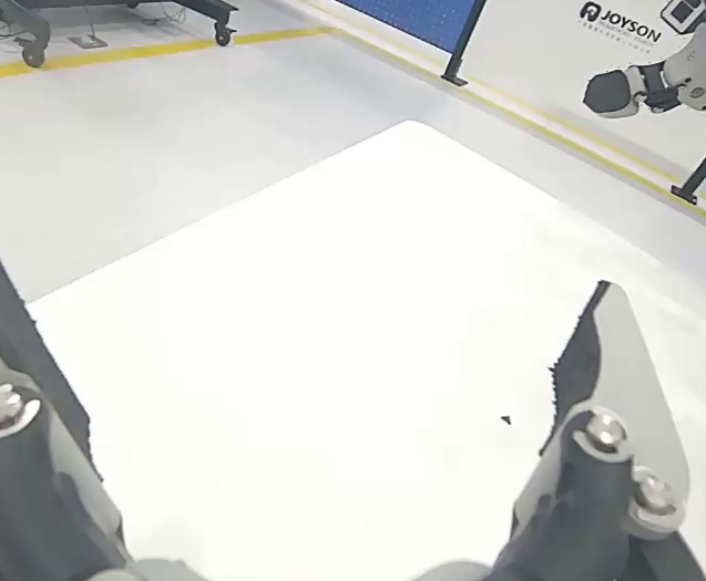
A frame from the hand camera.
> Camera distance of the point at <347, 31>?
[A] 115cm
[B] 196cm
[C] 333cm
[C]
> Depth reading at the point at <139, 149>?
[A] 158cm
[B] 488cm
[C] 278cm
[A]
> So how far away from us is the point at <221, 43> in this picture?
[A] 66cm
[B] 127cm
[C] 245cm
[C]
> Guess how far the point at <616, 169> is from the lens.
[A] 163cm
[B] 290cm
[B]
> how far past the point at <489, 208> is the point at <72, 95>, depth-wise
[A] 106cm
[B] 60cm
[A]
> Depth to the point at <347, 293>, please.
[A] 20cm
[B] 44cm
[B]
